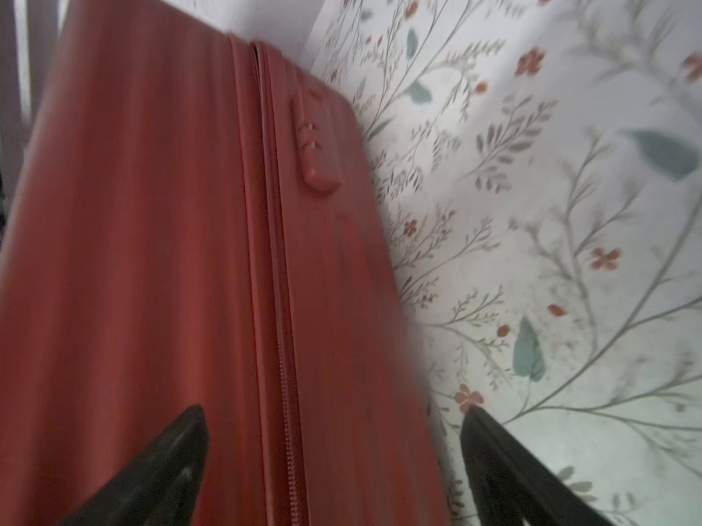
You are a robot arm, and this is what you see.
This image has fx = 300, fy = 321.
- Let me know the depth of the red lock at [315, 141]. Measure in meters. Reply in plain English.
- The depth is 0.194 metres.
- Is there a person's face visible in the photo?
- No
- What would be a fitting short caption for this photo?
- Red suitcase against a floral pattern
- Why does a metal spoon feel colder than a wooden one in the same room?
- Metal conducts heat away from your hand faster than wood does.
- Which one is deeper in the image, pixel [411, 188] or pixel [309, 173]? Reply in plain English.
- Pixel [411, 188] is the more distant one.
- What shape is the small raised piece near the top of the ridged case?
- A long rounded rectangle
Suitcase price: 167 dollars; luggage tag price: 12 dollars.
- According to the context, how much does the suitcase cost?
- 167 dollars
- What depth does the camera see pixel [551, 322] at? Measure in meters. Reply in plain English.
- 0.160 metres or so.
